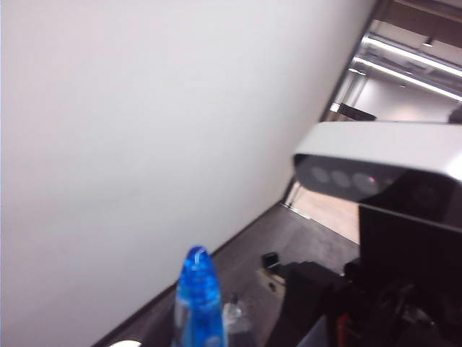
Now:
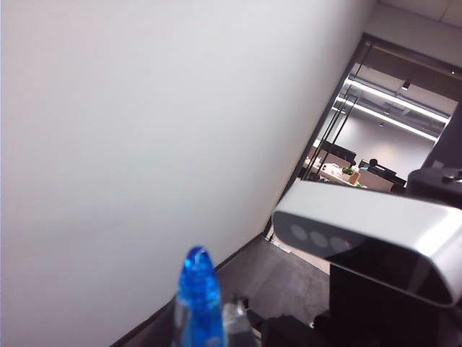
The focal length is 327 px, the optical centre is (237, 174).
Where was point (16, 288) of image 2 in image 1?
[47, 254]
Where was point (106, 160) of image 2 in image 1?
[124, 128]
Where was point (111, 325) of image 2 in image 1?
[139, 289]
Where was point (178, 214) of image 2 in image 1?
[197, 182]
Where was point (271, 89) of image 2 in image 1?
[286, 50]
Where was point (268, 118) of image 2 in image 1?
[284, 81]
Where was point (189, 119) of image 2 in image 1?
[203, 84]
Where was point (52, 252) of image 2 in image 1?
[78, 220]
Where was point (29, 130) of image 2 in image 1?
[46, 98]
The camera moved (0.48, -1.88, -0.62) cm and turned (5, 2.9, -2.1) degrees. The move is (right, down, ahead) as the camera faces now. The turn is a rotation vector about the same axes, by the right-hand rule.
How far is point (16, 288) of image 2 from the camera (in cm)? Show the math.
Same point in image 1: (47, 254)
Lens distortion: small
Corrected for the turn = (47, 254) rotated by (-5, -2.9, 2.1) degrees = (15, 280)
Shift in y = 280 - 288 = -8 px, too small to triangulate
Estimated depth ~ 74.8 cm
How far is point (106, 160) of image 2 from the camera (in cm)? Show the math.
Same point in image 1: (124, 128)
Lens distortion: small
Corrected for the turn = (124, 128) rotated by (-5, -2.9, 2.1) degrees = (108, 152)
Shift in y = 152 - 160 = -8 px, too small to triangulate
Estimated depth ~ 80.2 cm
